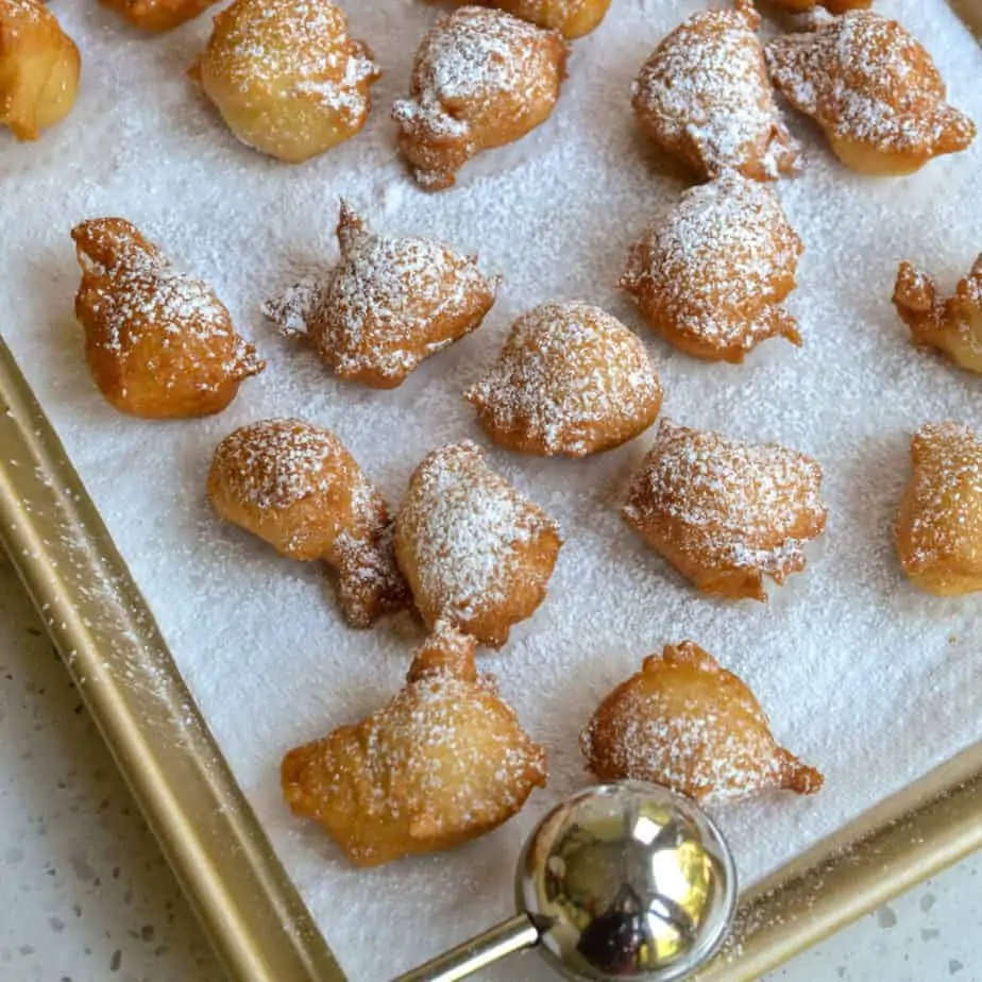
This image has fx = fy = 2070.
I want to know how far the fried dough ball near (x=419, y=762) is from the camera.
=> It's 0.430 metres away.
